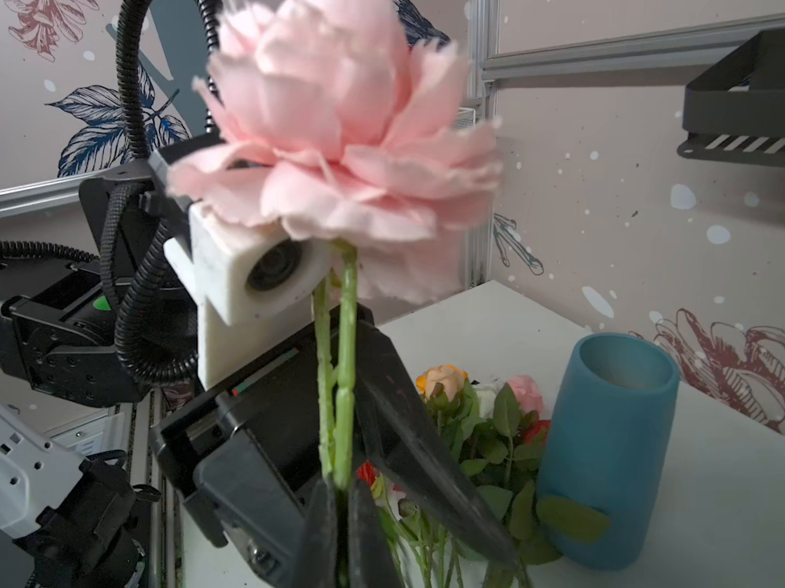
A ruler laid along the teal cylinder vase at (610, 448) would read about 22.0 cm.
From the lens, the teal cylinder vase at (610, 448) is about 30.3 cm away.
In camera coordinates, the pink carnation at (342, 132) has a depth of 6.6 cm.
